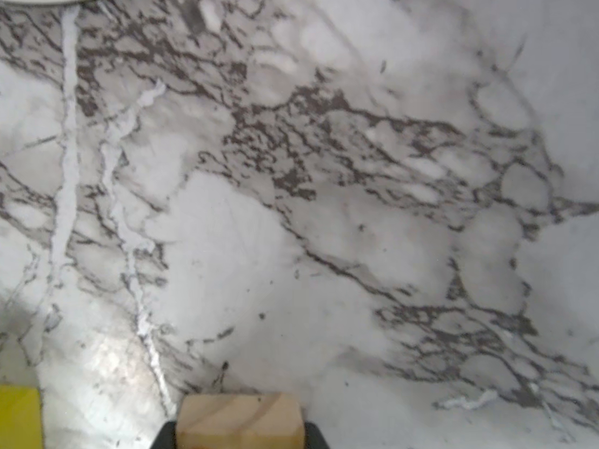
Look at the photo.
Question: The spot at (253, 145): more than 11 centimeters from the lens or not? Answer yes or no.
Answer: No

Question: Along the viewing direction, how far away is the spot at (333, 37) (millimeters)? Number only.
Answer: 84

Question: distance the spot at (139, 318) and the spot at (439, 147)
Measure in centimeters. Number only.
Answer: 8.3

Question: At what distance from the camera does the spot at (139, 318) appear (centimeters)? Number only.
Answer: 8.8

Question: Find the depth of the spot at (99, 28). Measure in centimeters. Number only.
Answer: 7.8

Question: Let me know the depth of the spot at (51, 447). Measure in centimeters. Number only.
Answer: 9.0

